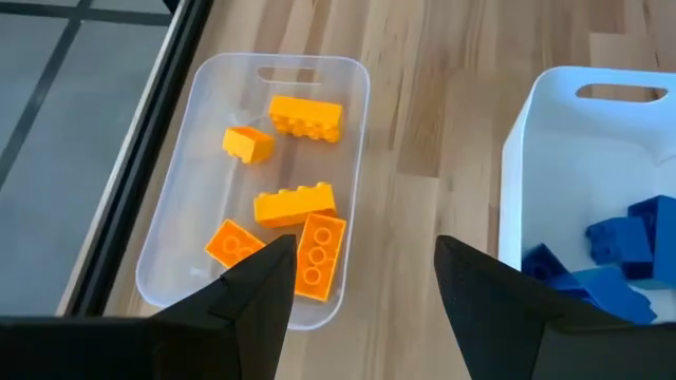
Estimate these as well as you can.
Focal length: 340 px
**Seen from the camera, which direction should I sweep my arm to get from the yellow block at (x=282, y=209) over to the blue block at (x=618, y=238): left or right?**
right

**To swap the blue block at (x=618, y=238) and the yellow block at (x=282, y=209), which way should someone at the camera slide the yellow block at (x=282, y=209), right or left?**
right

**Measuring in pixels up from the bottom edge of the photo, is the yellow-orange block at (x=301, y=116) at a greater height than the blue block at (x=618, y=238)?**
yes

